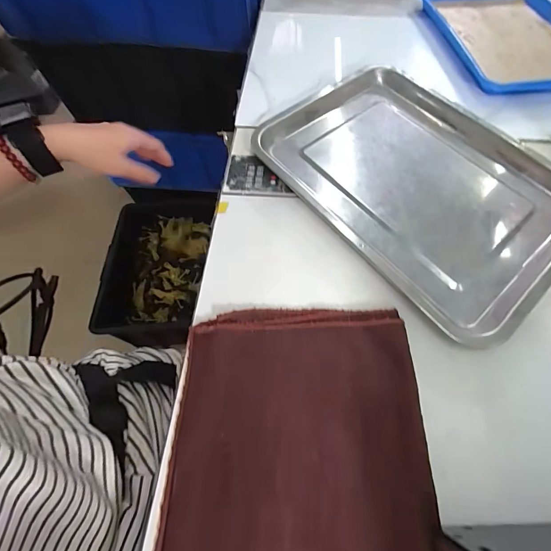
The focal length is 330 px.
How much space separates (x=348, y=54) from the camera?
636 millimetres

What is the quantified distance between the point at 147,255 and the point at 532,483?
97.5 centimetres

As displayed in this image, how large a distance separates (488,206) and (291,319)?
26.1cm

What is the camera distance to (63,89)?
0.730 m

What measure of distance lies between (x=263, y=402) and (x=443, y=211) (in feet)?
0.895

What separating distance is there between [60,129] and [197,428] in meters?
0.335

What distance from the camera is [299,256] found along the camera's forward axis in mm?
342

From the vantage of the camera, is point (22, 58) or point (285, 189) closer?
point (285, 189)

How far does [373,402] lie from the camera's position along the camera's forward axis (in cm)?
27.5

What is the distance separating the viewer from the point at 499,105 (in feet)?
1.341

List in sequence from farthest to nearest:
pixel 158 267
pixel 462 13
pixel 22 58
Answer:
pixel 22 58 → pixel 158 267 → pixel 462 13

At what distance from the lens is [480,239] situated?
33.3cm

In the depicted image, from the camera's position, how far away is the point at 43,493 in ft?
0.836

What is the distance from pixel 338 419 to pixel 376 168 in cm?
27.9

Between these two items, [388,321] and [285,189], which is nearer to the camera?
[388,321]

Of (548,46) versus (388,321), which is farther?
(548,46)

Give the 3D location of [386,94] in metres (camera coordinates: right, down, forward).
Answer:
(0.161, -0.263, 0.427)

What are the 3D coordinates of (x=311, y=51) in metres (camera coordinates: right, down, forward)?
(0.076, -0.473, 0.625)

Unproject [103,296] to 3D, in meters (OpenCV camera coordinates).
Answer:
(-0.474, 0.047, 0.994)

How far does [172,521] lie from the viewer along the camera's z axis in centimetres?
26.1

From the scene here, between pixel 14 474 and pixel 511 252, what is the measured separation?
440 millimetres

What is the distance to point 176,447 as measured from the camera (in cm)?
28.2

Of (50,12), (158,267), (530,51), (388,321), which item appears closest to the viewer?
(388,321)
